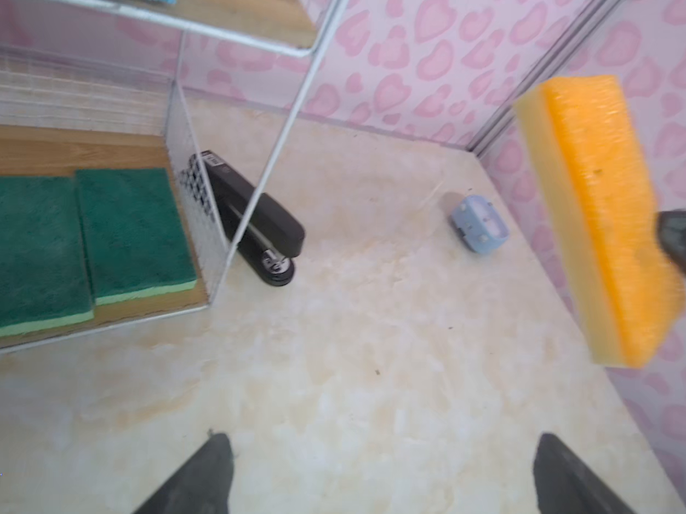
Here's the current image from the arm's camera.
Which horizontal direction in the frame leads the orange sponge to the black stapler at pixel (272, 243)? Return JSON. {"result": "left"}
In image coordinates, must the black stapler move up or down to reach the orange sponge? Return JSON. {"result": "up"}
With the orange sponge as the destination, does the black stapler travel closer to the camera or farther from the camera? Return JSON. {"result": "closer"}
